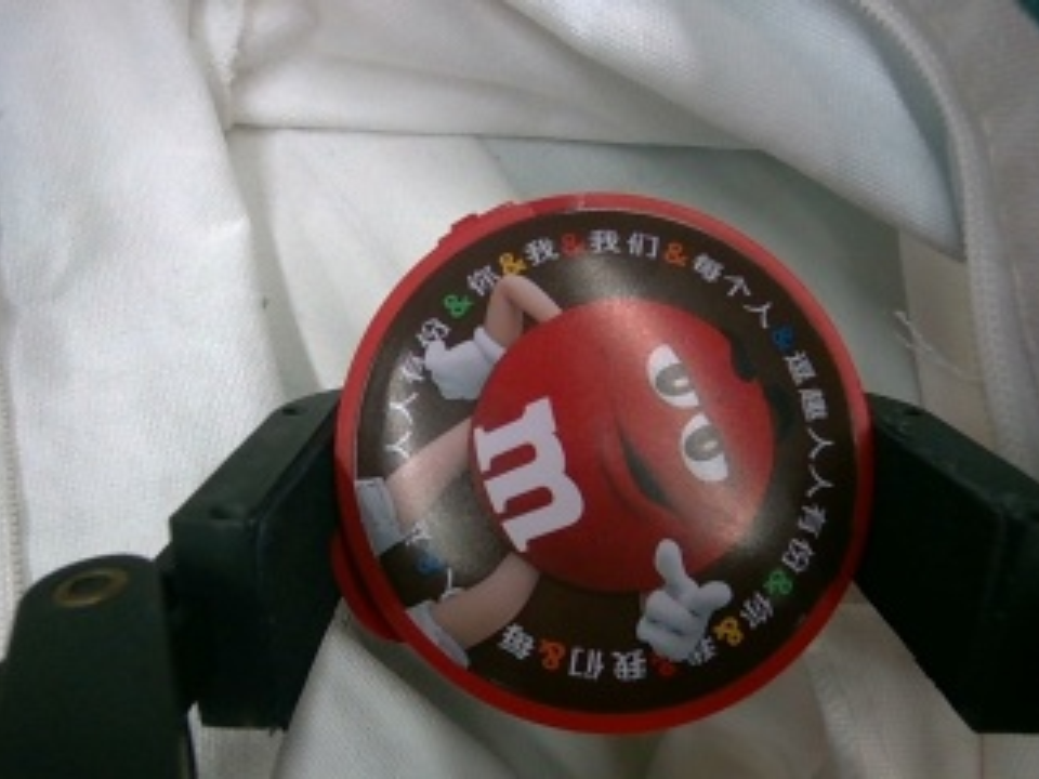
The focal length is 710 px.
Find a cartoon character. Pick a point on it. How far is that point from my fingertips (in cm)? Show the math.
Where the fingertips would meet: at (584, 430), depth ≈ 11.2 cm
Cartoon character: at (612, 443), depth ≈ 8.0 cm
Forward = object depth - fingertip depth = 8.0 - 11.2 = -3.2 cm
Right of the fingertips ≈ 0.1 cm
Down from the fingertips ≈ 0.0 cm
Straight-line distance = sqrt(forward^2 + right^2 + down^2) = sqrt((-3.2)^2 + 0.1^2 + 0.0^2) = 3.2 cm
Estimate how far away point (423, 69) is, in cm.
15.4
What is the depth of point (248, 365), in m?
0.139
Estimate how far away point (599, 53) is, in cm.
12.4
